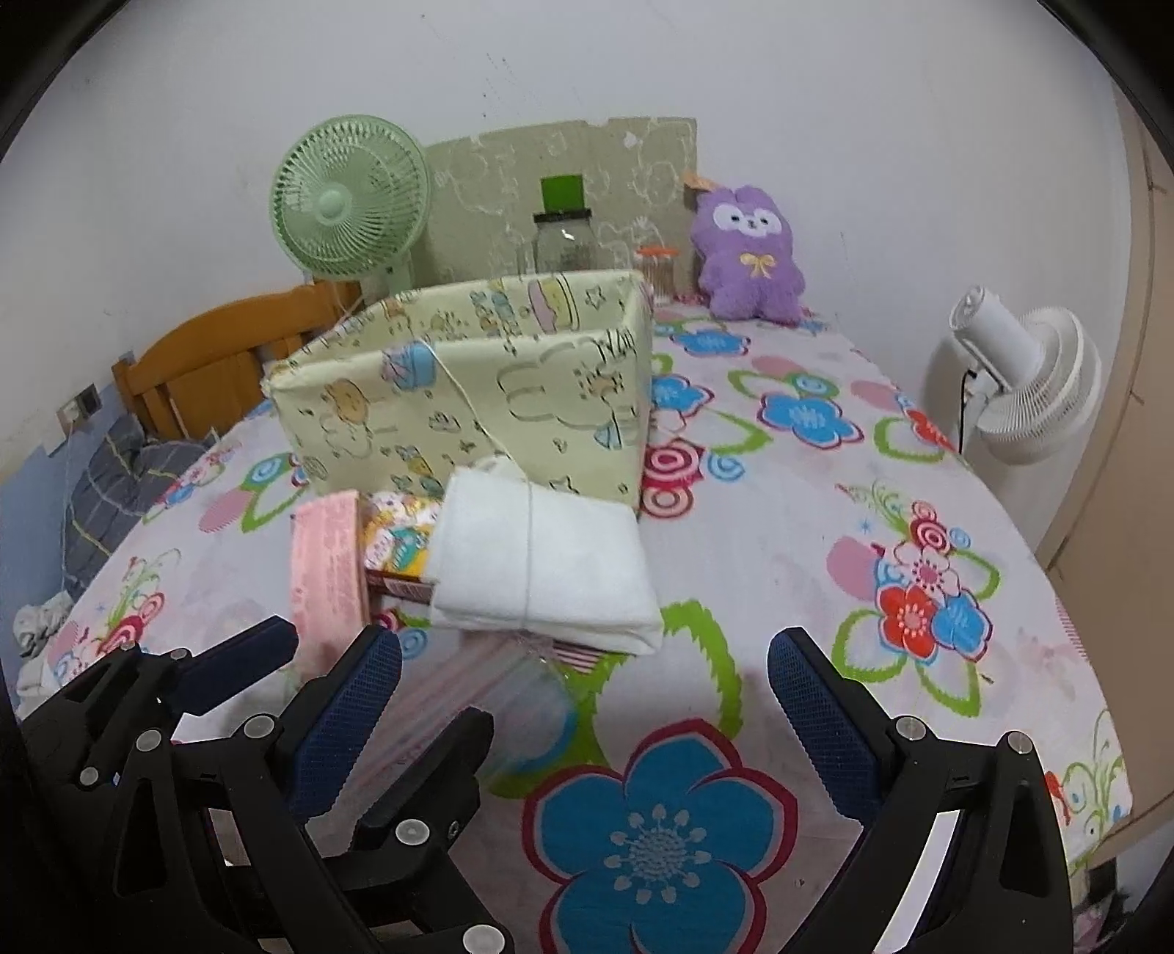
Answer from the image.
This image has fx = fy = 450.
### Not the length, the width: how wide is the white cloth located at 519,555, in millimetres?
Approximately 81 millimetres

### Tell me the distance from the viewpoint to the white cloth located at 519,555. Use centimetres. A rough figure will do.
Approximately 15 centimetres

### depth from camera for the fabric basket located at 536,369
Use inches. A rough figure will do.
Approximately 7 inches

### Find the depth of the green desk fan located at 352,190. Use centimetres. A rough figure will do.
Approximately 35 centimetres

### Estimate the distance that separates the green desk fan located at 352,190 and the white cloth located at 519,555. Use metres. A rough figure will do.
Approximately 0.47 metres

